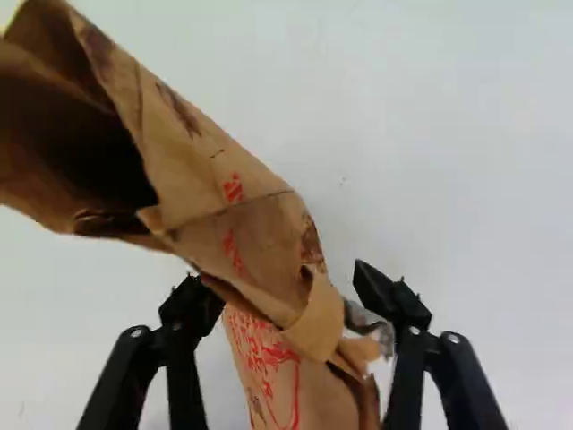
**Question:** depth of pixel (228,114)
A. 92 millimeters
B. 696 millimeters
C. 181 millimeters
D. 355 millimeters
**Answer:** D

**Question:** What's the z-distance of pixel (147,262) from the camera?
A. 174 millimeters
B. 371 millimeters
**Answer:** B

**Question:** What distance is pixel (403,21) from the camera at?
A. 660 millimeters
B. 342 millimeters
**Answer:** B

**Question:** which is nearer, pixel (466,343) or pixel (127,417)
A. pixel (466,343)
B. pixel (127,417)
**Answer:** B

